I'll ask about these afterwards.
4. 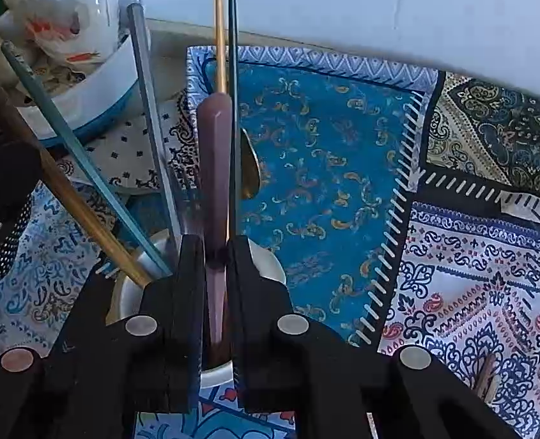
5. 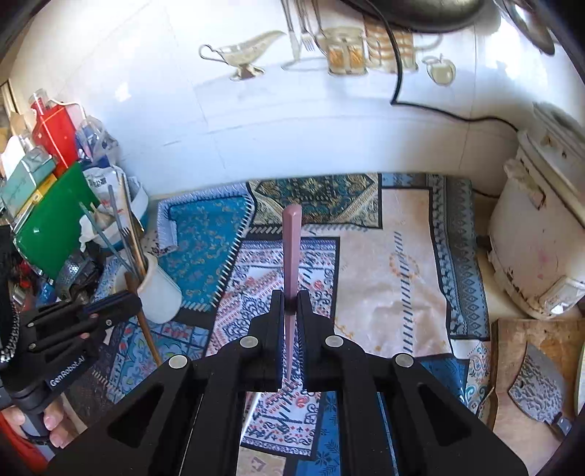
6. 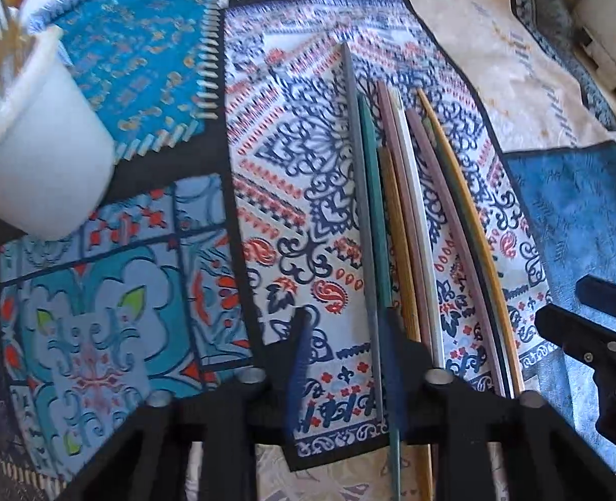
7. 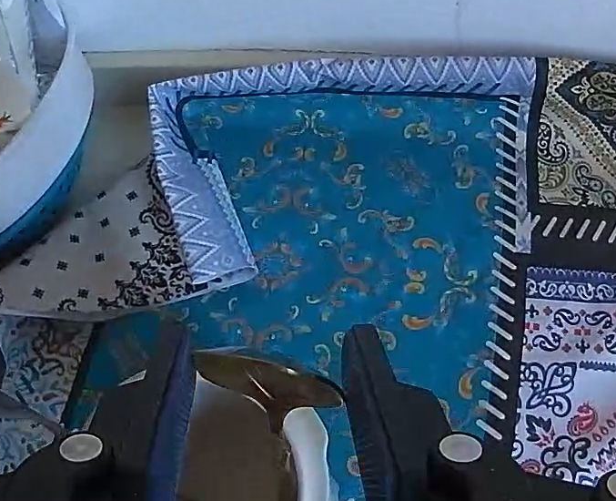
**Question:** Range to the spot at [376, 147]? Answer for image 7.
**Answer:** ~13.3 inches

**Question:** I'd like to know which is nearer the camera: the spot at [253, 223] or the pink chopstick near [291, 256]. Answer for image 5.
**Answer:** the pink chopstick near [291, 256]

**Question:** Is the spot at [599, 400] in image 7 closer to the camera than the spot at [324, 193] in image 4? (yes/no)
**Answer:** yes

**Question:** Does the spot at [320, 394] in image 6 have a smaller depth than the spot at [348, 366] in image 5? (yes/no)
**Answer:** no

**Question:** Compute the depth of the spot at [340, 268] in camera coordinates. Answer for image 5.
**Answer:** ~13.0 inches

